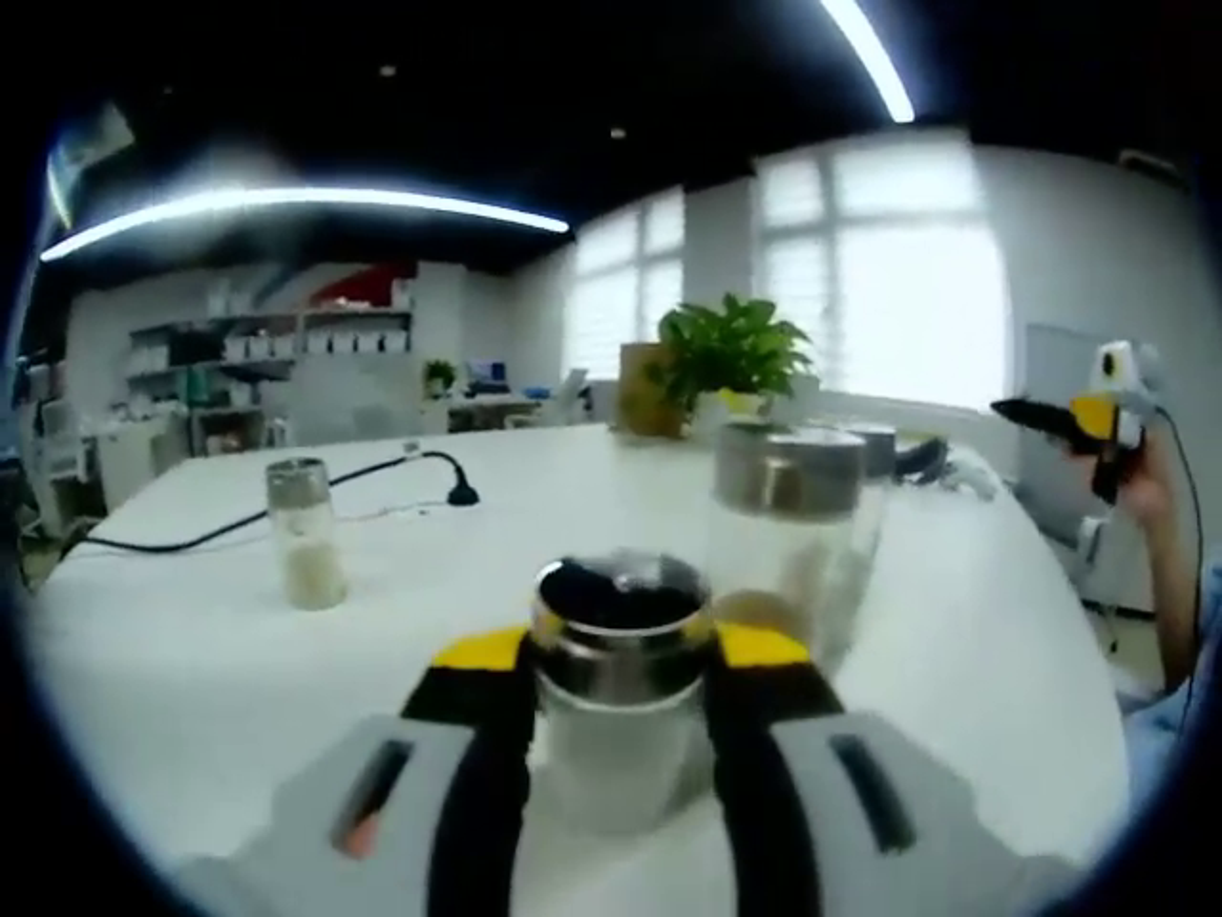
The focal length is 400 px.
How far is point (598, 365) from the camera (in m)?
3.92
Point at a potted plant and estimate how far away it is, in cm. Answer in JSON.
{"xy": [736, 354], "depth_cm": 83.5}
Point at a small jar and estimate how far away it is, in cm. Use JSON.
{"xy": [642, 715], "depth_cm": 8.4}
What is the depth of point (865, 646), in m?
0.18
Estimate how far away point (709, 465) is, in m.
0.72
